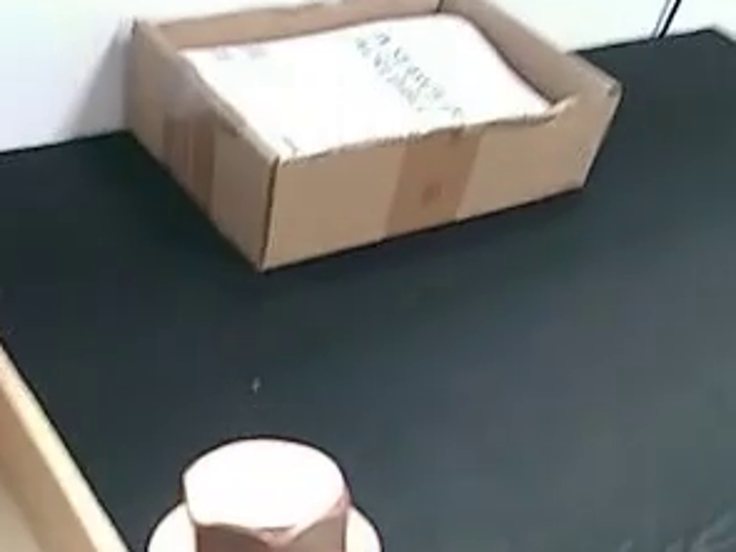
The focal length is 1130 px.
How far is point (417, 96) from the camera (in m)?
0.555
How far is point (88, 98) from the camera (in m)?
0.518
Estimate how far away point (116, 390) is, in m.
0.411
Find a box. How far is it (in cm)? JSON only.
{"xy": [303, 208], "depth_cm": 48.1}
